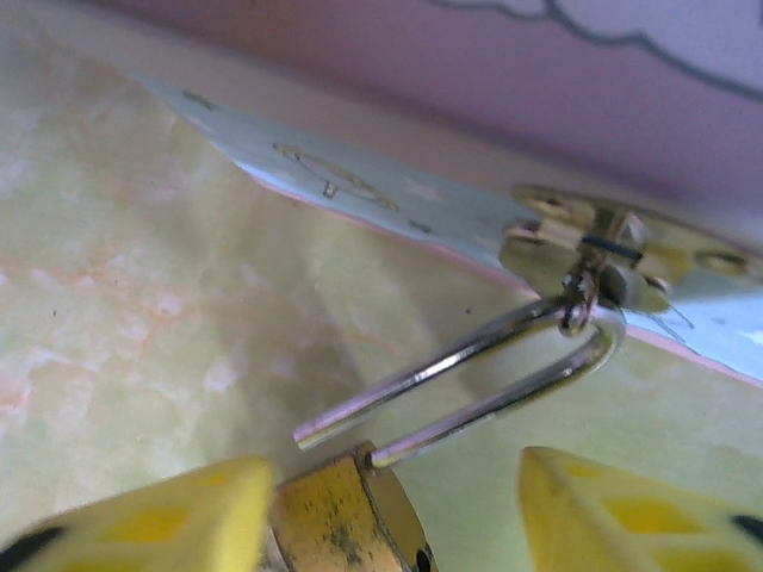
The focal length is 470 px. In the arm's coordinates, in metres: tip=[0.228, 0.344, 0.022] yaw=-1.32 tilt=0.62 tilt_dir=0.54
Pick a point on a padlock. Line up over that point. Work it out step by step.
Padlock: at (343, 515)
Going straight down, the gripper lands at: (393, 468)
Gap right in the picture ≈ -0.008 m
Gap up in the picture ≈ -0.006 m
Picture right, in the arm's axes = (cos(yaw), sin(yaw)) = (cos(-1.32), sin(-1.32)) = (0.248, -0.969)
Picture up, in the arm's axes = (-sin(yaw), cos(yaw)) = (0.969, 0.248)
Move = gap right · picture right + gap up · picture up = -0.008 · (0.248, -0.969) + (-0.006) · (0.969, 0.248) = (-0.008, 0.006) m
Goal = tip + move = (0.228, 0.344) + (-0.008, 0.006) = (0.220, 0.350) m
Length of the move = √((-0.008)² + 0.006²) = 0.010 m
Already lined up (within 0.02 m)? 0.010 < 0.02, so yes
